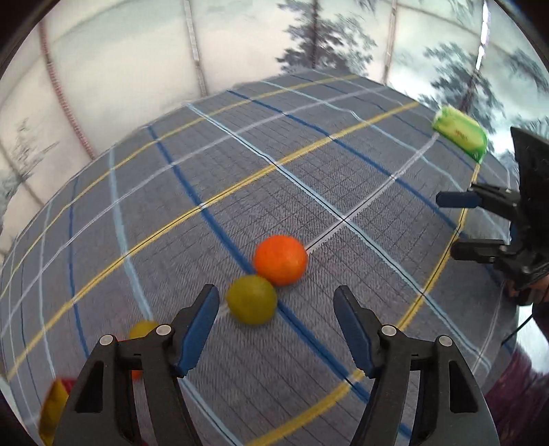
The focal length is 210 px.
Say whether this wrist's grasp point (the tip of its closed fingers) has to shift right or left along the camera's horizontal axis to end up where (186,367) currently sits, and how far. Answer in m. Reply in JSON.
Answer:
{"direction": "left", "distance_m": 0.031}

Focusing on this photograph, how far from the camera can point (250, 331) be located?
151 mm

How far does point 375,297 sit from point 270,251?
0.324 feet

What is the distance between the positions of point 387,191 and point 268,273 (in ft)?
0.576

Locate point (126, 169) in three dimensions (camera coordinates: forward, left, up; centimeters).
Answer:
(27.9, 25.0, 10.5)

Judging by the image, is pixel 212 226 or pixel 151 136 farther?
pixel 151 136

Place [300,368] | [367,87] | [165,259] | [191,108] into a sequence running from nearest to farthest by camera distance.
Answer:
1. [300,368]
2. [165,259]
3. [191,108]
4. [367,87]

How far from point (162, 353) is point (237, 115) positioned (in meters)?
0.384

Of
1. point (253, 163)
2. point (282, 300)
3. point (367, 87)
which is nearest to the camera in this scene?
point (282, 300)

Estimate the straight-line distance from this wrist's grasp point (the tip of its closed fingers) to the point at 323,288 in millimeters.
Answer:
56

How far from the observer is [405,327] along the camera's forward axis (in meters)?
0.143

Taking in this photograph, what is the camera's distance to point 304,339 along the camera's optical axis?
146mm

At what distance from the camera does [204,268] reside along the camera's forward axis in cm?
18.3

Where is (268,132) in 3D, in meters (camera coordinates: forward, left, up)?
(0.298, 0.010, 0.153)

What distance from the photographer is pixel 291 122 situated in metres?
0.314

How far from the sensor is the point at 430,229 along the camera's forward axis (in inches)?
7.63

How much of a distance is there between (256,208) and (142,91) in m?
0.706

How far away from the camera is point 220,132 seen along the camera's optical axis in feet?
1.008

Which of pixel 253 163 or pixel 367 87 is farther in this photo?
pixel 367 87

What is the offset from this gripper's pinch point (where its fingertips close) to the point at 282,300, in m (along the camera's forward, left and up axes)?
(0.034, -0.006, -0.020)

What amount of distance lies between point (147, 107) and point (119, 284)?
0.704 m

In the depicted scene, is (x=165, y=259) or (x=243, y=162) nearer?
(x=165, y=259)

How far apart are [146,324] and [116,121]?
0.758 metres

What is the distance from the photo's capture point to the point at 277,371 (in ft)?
0.437

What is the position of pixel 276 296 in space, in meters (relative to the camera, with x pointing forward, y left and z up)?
(0.147, 0.000, -0.046)

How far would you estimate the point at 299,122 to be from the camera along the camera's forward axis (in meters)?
0.314

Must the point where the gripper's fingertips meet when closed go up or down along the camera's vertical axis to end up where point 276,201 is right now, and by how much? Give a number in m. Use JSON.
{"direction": "up", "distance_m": 0.067}
